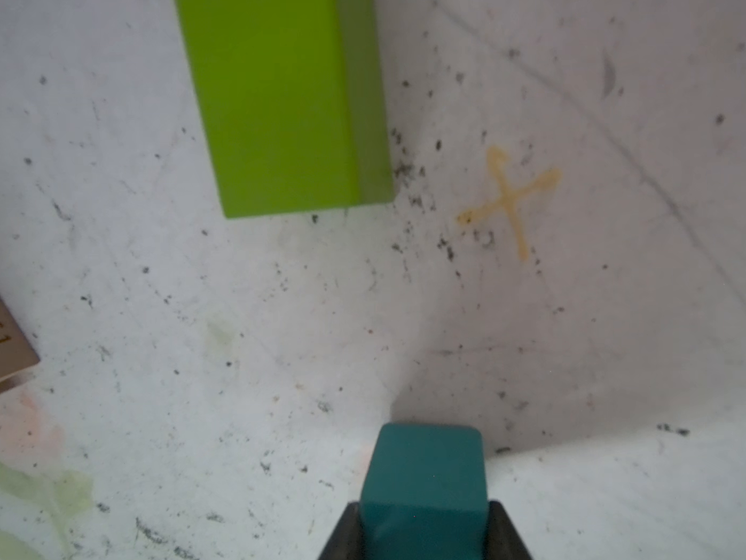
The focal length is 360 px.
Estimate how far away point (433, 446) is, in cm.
10.0
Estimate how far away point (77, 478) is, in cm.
14.3
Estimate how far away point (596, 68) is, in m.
0.08
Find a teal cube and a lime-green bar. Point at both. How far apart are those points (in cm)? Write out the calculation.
Teal cube: at (424, 488), depth ≈ 8.6 cm
Lime-green bar: at (279, 36), depth ≈ 6.0 cm
Difference in the image plane ≈ 8.6 cm
Depth difference = 8.6 − 6.0 = 2.6 cm
Distance = √(difference in the image plane² + depth difference²) = √(8.6² + 2.6²) = 9.0 cm
